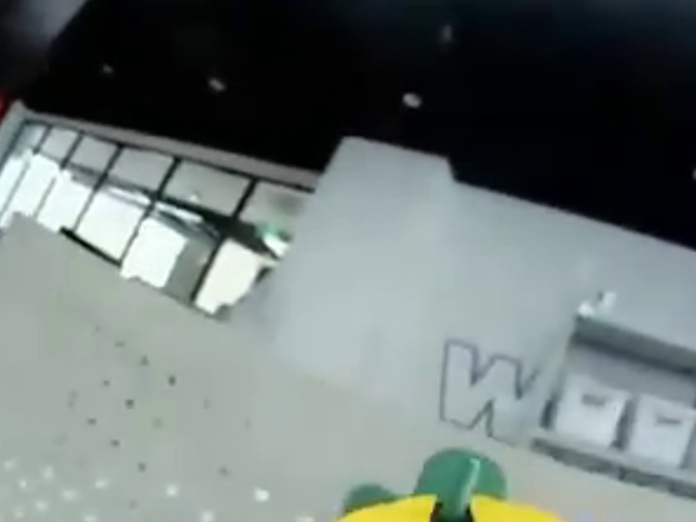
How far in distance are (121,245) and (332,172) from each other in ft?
7.814

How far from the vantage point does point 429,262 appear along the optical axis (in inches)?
111.16

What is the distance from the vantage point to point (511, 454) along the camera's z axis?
177 mm

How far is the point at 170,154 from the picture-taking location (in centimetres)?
455.7

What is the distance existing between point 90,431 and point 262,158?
3888 mm

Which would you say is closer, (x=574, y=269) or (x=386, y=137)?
(x=574, y=269)

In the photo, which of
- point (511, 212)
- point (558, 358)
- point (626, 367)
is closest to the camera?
point (558, 358)

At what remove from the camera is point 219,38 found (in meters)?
2.912

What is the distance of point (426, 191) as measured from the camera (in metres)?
2.968

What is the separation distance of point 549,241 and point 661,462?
57.03 inches

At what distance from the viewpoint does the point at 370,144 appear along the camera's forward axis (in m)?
3.171

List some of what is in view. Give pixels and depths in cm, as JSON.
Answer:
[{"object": "green hook assembly", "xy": [454, 480], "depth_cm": 11.7}]

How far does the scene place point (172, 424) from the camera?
0.787 feet

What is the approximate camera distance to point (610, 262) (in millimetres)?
2493

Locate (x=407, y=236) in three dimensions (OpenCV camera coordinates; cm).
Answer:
(34.9, -14.4, 290.1)

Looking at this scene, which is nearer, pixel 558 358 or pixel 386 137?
pixel 558 358

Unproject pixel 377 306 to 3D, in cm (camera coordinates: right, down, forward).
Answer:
(16.3, 25.8, 280.1)

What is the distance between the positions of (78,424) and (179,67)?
3.658 meters
